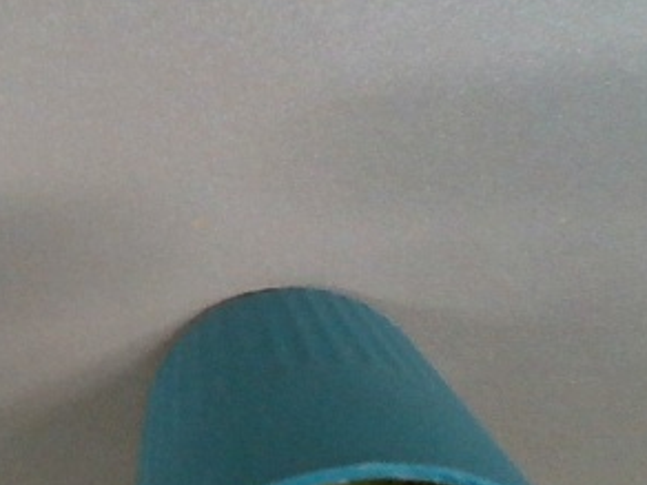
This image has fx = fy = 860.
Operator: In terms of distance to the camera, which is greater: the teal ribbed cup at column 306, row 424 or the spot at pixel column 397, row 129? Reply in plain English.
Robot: The spot at pixel column 397, row 129 is further.
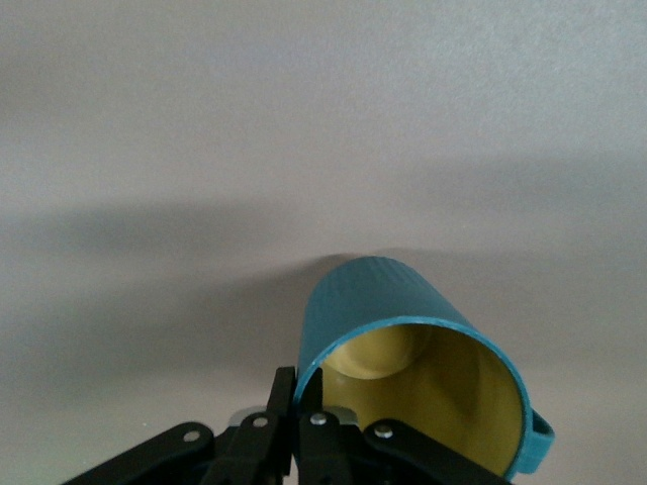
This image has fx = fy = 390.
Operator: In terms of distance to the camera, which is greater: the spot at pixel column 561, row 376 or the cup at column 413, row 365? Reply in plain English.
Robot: The spot at pixel column 561, row 376 is further.
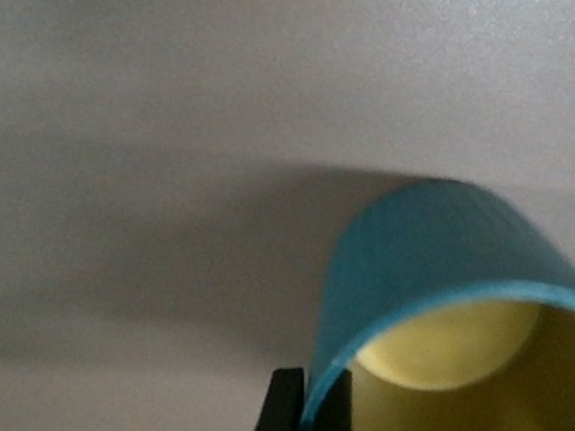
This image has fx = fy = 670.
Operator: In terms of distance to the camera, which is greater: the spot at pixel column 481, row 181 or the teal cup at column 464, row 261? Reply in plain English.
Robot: The spot at pixel column 481, row 181 is further.
